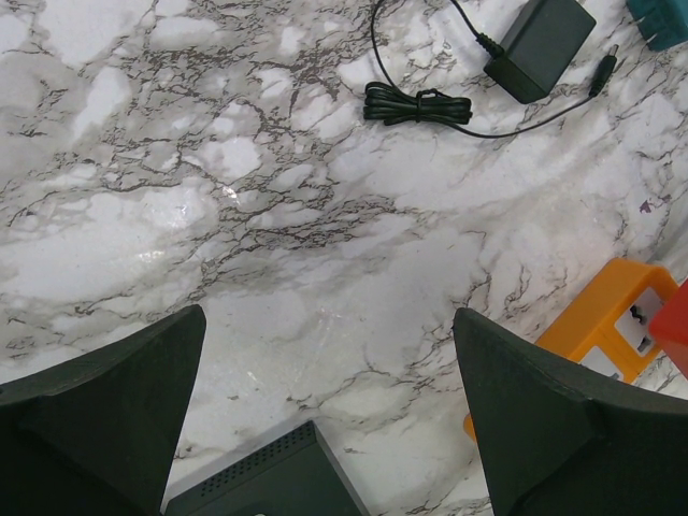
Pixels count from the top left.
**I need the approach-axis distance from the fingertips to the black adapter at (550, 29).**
16.0 cm

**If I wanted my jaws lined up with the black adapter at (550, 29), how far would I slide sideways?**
right: 11.7 cm

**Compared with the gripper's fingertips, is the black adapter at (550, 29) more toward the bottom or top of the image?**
top

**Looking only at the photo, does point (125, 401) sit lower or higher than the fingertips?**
lower

